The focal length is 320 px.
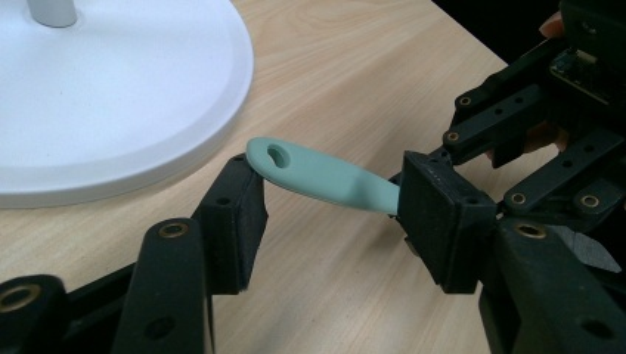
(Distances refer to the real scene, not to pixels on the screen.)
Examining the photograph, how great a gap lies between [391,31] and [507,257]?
30.6cm

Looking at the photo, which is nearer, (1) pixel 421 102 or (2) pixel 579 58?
(2) pixel 579 58

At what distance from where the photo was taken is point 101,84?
0.156 meters

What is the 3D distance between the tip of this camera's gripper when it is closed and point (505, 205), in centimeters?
7.1

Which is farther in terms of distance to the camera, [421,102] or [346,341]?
[421,102]

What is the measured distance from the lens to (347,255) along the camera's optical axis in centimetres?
17.1

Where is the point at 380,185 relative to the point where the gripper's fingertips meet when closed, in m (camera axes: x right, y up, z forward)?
(0.014, -0.001, 0.001)

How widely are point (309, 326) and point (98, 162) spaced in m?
0.117

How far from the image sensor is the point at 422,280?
0.596 ft

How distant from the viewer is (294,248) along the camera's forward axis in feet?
0.531

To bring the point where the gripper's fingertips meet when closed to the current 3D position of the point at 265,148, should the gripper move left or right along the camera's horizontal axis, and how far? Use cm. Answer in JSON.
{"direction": "left", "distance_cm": 2.4}

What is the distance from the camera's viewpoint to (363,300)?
162 millimetres

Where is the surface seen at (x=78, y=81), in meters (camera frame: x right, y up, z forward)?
(-0.112, 0.046, 0.152)

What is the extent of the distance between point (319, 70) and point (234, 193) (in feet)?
0.612

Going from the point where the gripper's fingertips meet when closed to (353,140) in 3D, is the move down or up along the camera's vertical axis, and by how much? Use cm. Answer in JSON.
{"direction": "up", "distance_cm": 2.7}

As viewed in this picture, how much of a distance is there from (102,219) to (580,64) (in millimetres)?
219

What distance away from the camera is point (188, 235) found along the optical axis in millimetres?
70

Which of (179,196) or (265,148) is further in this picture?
(179,196)

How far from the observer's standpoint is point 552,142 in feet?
0.591

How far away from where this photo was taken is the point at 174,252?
0.212ft

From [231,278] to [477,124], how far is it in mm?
135

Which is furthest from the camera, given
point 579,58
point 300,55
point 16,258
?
point 300,55

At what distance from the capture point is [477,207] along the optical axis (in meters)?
0.074

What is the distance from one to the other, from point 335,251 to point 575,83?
134 millimetres

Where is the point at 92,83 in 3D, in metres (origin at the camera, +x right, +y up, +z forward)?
(-0.107, 0.046, 0.154)

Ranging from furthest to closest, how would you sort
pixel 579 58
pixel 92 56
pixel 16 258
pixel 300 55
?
pixel 300 55 → pixel 92 56 → pixel 579 58 → pixel 16 258

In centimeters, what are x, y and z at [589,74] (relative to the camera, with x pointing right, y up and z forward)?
(11.9, 4.4, 13.7)
